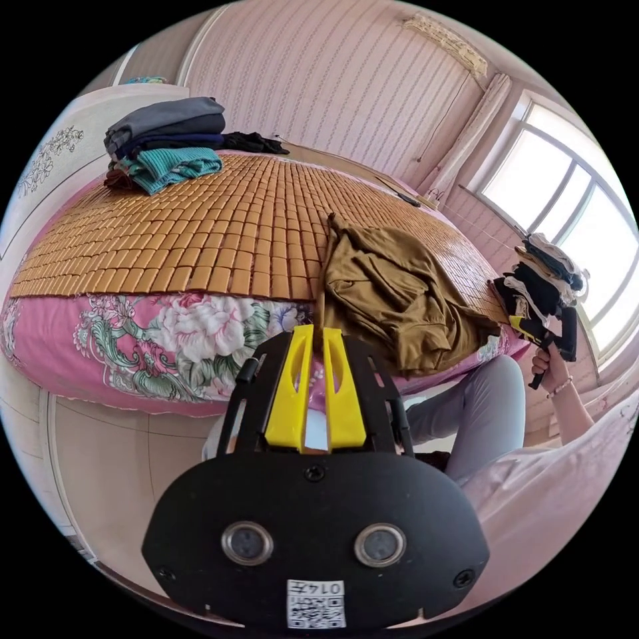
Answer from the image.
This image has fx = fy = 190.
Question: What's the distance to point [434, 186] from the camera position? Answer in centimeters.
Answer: About 146.7 centimeters

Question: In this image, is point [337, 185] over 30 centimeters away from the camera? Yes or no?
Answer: Yes

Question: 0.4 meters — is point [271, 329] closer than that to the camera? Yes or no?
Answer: Yes

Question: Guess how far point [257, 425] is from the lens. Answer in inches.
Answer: About 2.5 inches

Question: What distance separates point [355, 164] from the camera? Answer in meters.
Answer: About 1.283 meters

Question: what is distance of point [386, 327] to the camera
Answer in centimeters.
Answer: About 23.8 centimeters

